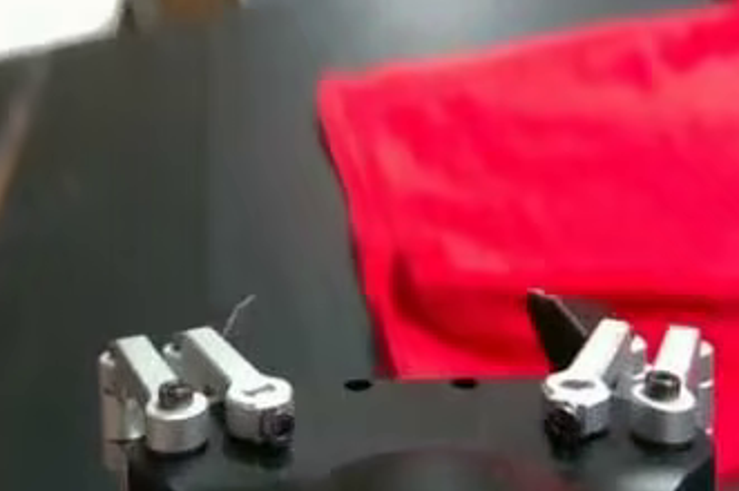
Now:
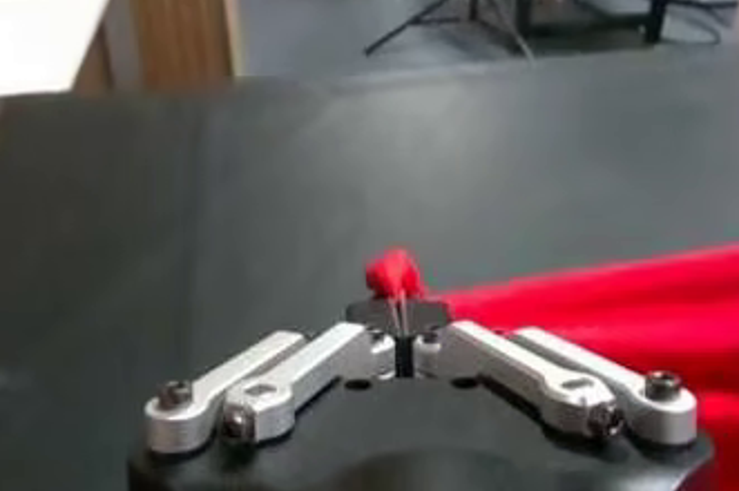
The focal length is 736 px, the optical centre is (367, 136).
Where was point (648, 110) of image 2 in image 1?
out of view
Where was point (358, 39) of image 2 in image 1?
hidden
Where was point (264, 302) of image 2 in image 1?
[257, 120]
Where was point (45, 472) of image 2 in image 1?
[119, 217]
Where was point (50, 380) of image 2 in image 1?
[115, 176]
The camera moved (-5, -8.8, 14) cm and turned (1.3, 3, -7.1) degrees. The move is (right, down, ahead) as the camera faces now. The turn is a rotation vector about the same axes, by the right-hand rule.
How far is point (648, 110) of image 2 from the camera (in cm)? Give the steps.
Match in image 1: out of view, so can't triangulate
Depth by eye: about 49.7 cm
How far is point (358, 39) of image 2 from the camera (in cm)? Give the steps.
Match in image 1: hidden, so can't triangulate
Depth by eye: about 263.3 cm
